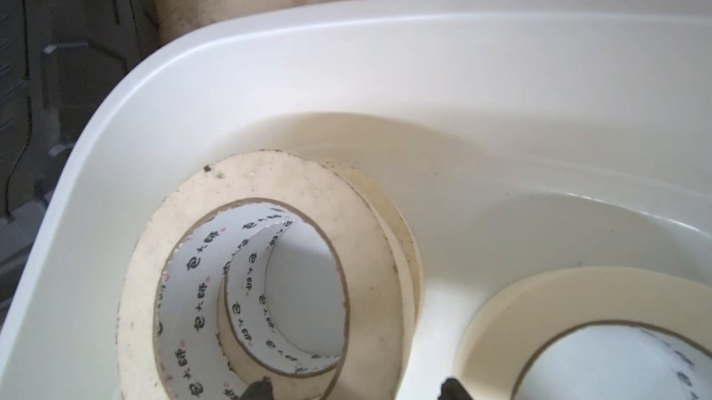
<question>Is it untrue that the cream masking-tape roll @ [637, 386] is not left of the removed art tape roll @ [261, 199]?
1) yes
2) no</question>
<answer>2)</answer>
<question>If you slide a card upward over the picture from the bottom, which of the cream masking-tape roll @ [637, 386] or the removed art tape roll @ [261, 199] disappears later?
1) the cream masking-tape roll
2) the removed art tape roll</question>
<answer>2)</answer>
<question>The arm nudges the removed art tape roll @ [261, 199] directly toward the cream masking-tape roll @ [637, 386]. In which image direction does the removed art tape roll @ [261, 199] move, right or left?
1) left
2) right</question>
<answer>2)</answer>
